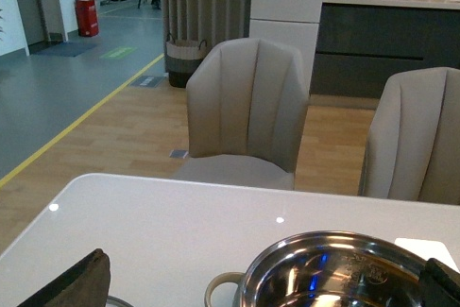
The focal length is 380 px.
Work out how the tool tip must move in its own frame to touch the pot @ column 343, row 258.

It's 5.0 in right, 9.0 in down and 10.6 in forward.

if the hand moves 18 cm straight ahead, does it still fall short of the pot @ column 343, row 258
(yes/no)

yes

